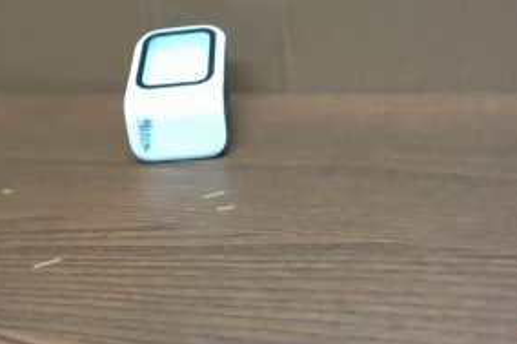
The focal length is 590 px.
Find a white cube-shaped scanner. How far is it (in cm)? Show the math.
Position in the image: (177, 80)
Endpoints: (126, 93), (224, 93)
Span in the image = 224 - 126 = 98 px
True span ≈ 8.9 cm
Depth = focal length × true span / span in the image = 590 × 8.9 / 98 = 53.6 cm
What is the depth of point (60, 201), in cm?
50.4
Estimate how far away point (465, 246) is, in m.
0.381
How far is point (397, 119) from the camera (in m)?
0.554
